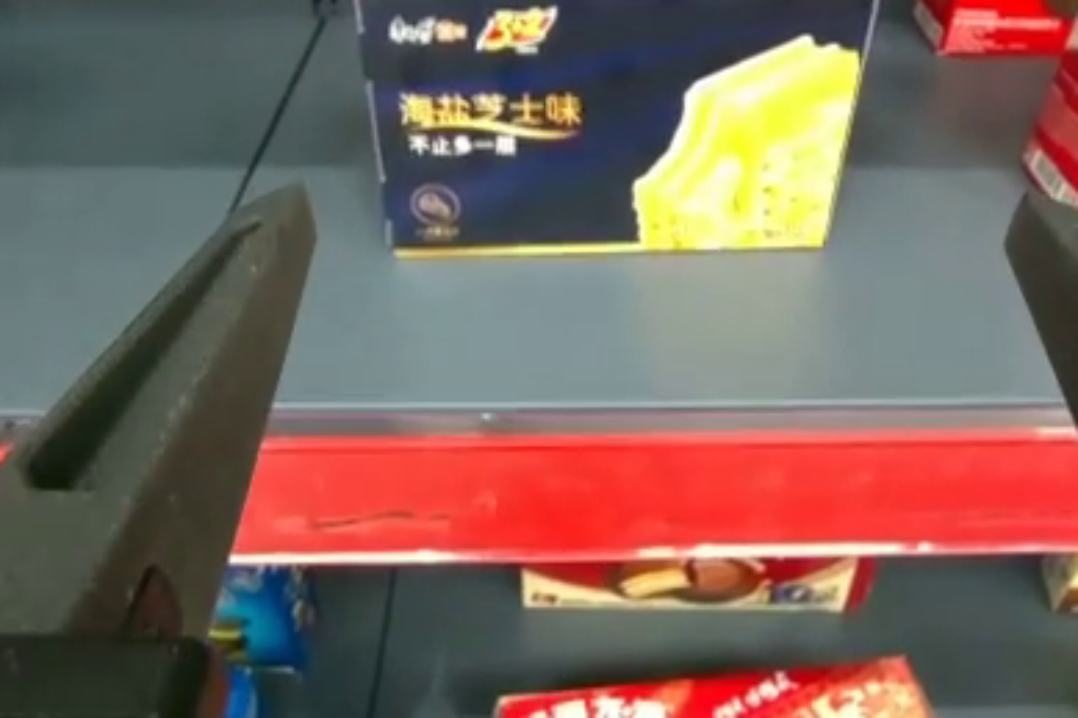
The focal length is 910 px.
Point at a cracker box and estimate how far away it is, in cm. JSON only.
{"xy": [613, 98], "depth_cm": 28.6}
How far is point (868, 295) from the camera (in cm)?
30.7
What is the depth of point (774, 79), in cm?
28.9
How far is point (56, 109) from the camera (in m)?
0.395
